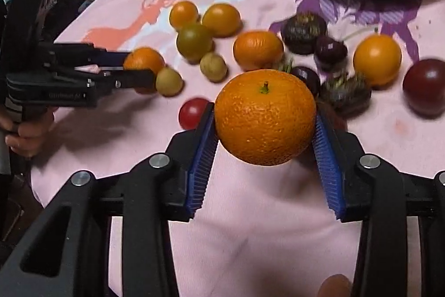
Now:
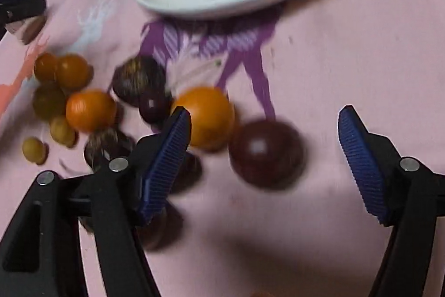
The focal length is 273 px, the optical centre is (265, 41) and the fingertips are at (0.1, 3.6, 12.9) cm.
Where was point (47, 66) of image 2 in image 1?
[189, 11]
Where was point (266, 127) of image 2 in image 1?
[436, 62]
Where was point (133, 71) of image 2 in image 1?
[305, 22]
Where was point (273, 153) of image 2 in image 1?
[441, 80]
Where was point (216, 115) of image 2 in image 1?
[392, 56]
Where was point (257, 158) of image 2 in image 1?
[430, 81]
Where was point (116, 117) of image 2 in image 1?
[282, 58]
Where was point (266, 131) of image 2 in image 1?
[437, 66]
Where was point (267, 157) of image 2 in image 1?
[438, 81]
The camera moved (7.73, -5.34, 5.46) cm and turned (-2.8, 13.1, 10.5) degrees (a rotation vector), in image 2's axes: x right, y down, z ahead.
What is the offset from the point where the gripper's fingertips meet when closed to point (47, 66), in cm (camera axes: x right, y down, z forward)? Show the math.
In image 1: (189, 11)
Lens distortion: too large to triangulate
Depth by eye ≈ 23.2 cm
Right of the camera ≈ -24.4 cm
Down from the camera ≈ 2.7 cm
From the fingertips = (right, down, depth) − fingertips = (-24.4, 2.7, 23.2) − (0.1, 3.6, 12.9) = (-24.5, -0.9, 10.3) cm
Would closing now pinch that exact spot? no
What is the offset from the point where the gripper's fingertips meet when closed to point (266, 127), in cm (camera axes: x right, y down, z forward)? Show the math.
In image 1: (436, 62)
Lens distortion: significant, but it mostly cancels in the depth
Without the rotation = (436, 62) rotated by (2.8, -13.1, -10.5) degrees = (359, 24)
Parallax in y = 24 − 127 = -103 px
Pixels from centre = 24 − 41 = -17 px
Depth = (focal length × move down − pixels from centre × move ahead) ÷ parallax = (273 × (-5.34) − (-17) × 5.46) ÷ (-103) = (-1457.82 − (-92.82)) ÷ (-103) = -1365 ÷ (-103) = 13.3 cm
Right of the camera = (x − centre x) × depth ÷ focal length = (266 − 265) × 13.3 ÷ 273 = 0.0 cm
Down from the camera = (y − centre y) × depth ÷ focal length = (127 − 41) × 13.3 ÷ 273 = 4.2 cm
From the fingertips = (right, down, depth) − fingertips = (0.0, 4.2, 13.3) − (0.1, 3.6, 12.9) = (-0.1, 0.6, 0.4) cm
Would closing now pinch that exact spot? yes
